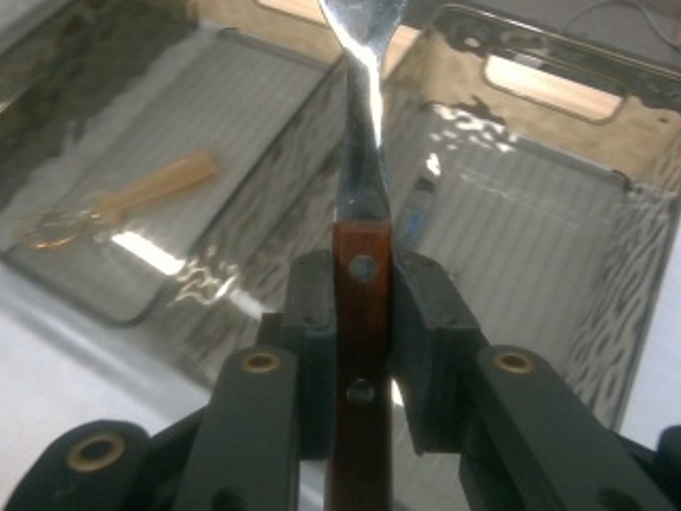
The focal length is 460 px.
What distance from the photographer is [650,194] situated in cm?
25.6

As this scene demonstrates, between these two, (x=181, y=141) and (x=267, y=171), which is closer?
(x=267, y=171)

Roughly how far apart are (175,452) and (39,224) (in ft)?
0.953

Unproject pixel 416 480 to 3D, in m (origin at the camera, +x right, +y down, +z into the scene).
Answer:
(0.037, 0.109, 0.225)

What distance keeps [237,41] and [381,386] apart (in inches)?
14.39

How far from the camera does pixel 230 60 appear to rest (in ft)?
1.206

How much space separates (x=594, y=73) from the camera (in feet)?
0.873

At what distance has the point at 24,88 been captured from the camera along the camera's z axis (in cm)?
26.1

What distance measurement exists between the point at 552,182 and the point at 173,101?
0.279 metres

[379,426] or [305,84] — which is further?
[305,84]

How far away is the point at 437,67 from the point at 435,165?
6.6cm

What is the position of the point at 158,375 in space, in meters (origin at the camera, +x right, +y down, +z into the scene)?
(-0.100, 0.066, 0.249)

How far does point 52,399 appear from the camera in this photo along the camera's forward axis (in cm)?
24.2

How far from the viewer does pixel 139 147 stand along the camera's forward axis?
0.324m

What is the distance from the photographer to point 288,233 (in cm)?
22.0

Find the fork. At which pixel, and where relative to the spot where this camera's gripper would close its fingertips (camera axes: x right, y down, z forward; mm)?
(360, 118), offset (0, -35, -23)

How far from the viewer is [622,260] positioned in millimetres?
248

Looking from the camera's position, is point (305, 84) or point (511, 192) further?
point (305, 84)
